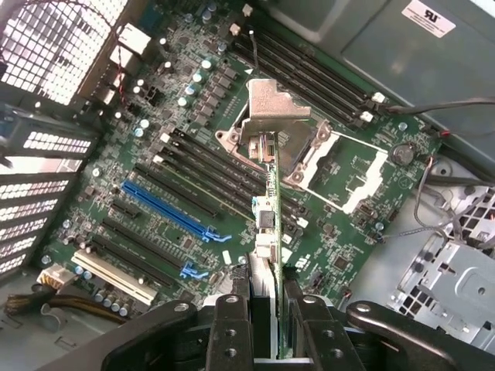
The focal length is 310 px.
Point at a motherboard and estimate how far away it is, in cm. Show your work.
Pixel: (155, 227)
Edges: (103, 111), (363, 264)
Apparent size = sqrt((363 - 103)^2 + (264 - 111)^2) = 302 px
Real size ≈ 29.3 cm
Depth = focal length * real size / apparent size = 310 * 29.3 / 302 = 30.1 cm
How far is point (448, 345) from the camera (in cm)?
8.5
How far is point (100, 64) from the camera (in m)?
0.258
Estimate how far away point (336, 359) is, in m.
0.075
